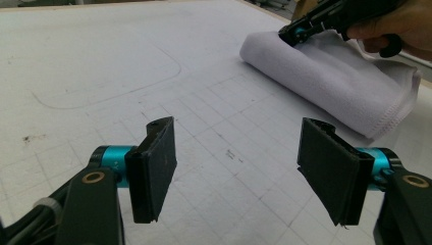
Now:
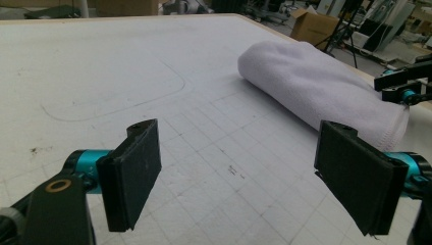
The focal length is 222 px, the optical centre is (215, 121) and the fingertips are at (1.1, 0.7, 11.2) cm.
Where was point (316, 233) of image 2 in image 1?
[316, 214]
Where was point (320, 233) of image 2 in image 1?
[320, 214]
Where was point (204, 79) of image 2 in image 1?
[201, 63]
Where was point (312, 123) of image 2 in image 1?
[318, 102]
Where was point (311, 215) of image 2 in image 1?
[311, 198]
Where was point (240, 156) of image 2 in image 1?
[239, 140]
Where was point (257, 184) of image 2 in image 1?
[255, 167]
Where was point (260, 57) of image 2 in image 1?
[263, 43]
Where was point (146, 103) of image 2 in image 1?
[141, 89]
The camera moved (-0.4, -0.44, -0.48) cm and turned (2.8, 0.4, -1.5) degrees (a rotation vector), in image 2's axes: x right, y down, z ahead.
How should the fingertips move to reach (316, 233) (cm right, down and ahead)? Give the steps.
Same point in image 1: (316, 214)
Lens distortion: small
Without the rotation = (316, 214) rotated by (-2.8, -0.4, 1.5) degrees = (314, 229)
Parallax in y = 229 − 233 = -4 px, too small to triangulate
Depth by eye ≈ 15.1 cm
Right of the camera ≈ 7.0 cm
Down from the camera ≈ 7.7 cm
From the fingertips = (right, down, depth) − fingertips = (7.0, 7.7, 15.1) − (1.1, 0.7, 11.2) = (5.9, 7.0, 3.9) cm
Would the fingertips close on that exact spot? no
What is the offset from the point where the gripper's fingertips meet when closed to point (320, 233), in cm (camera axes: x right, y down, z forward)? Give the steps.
Same point in image 1: (320, 214)
Lens distortion: small
Without the rotation = (320, 214) rotated by (-2.8, -0.4, 1.5) degrees = (318, 229)
Parallax in y = 229 − 233 = -4 px, too small to triangulate
Depth by eye ≈ 15.1 cm
Right of the camera ≈ 7.3 cm
Down from the camera ≈ 7.7 cm
From the fingertips = (right, down, depth) − fingertips = (7.3, 7.7, 15.1) − (1.1, 0.7, 11.2) = (6.2, 7.0, 3.9) cm
Would the fingertips close on that exact spot? no
